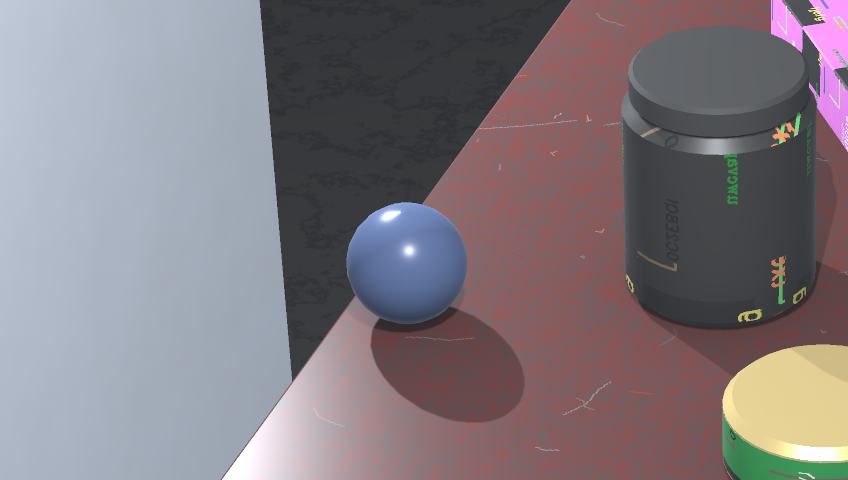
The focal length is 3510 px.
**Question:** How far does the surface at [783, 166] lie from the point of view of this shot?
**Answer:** 5.1 feet

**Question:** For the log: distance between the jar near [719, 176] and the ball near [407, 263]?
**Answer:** 0.5 feet

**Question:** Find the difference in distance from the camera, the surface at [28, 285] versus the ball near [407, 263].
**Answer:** 0.9 feet

